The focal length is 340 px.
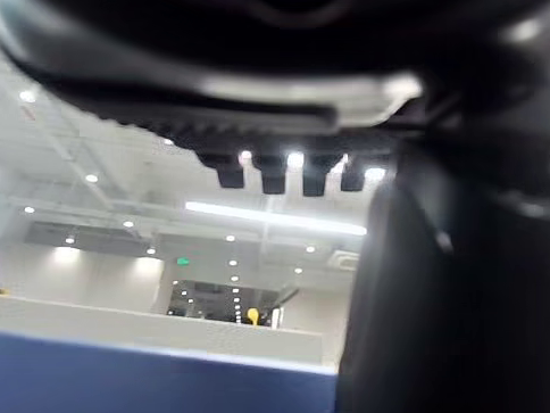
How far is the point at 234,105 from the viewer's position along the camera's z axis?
5.4cm

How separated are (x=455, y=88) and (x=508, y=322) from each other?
1.23 inches

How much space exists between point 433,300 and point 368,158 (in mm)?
30

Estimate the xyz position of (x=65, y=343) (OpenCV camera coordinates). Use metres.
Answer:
(-0.048, 0.031, 0.080)

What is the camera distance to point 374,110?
2.02 inches

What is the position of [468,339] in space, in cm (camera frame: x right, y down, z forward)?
(2.5, 1.7, 4.2)

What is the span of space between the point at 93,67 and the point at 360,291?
0.054m

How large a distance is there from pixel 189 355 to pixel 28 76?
52 millimetres

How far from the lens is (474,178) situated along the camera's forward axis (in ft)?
0.145

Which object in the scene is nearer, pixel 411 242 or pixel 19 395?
pixel 411 242

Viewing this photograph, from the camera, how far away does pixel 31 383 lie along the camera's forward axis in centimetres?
7.1

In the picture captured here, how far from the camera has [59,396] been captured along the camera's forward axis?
0.070 meters

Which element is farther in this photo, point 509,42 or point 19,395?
point 19,395

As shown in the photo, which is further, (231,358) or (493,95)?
(231,358)

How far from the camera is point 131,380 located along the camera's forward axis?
6.3 centimetres

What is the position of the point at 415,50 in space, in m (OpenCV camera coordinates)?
(0.018, -0.020, 0.044)

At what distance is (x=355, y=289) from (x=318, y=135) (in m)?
0.029

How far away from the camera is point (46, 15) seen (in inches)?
1.73

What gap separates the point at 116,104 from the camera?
5.5 centimetres

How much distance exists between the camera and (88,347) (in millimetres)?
80

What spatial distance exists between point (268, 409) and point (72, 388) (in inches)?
1.58
